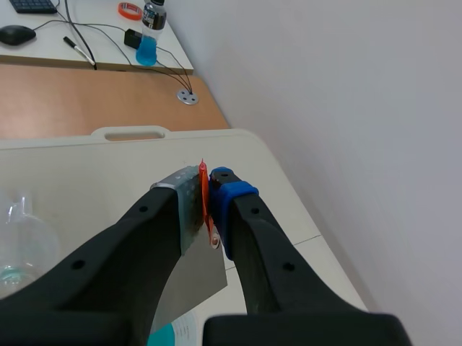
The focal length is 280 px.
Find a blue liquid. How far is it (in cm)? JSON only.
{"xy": [146, 54], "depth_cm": 93.8}
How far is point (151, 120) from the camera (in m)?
0.823
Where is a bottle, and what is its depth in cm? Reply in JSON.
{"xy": [154, 14], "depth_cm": 82.7}
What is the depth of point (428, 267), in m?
0.513
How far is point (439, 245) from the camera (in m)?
0.494
